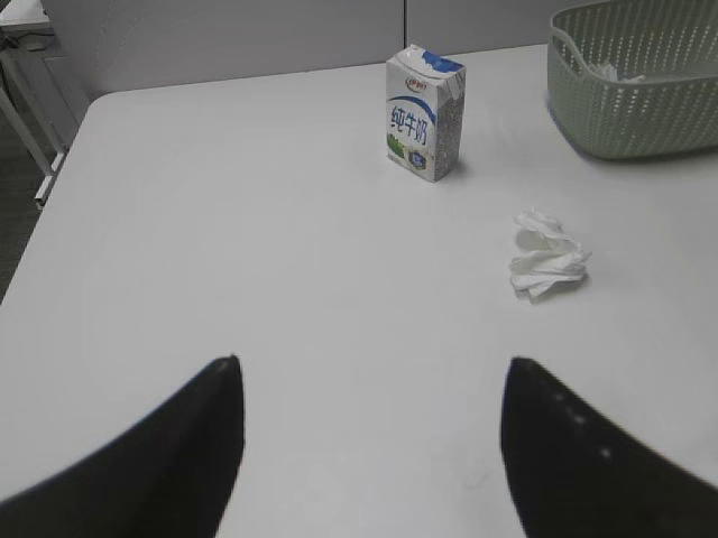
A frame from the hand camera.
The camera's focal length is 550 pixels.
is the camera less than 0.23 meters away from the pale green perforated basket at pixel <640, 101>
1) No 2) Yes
1
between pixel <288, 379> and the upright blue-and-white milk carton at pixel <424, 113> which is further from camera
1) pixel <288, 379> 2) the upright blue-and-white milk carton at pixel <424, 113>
2
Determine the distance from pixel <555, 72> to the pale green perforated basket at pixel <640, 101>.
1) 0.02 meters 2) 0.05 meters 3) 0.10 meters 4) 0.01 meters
3
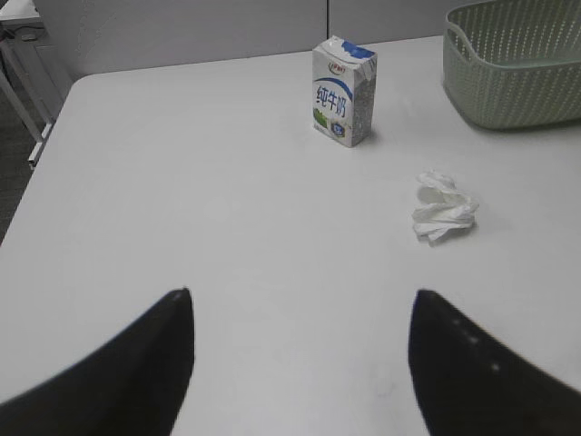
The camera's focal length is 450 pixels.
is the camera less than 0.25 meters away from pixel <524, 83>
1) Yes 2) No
2
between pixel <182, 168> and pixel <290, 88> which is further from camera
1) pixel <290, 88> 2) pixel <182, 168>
1
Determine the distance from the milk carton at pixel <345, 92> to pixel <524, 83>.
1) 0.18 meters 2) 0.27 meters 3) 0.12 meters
1
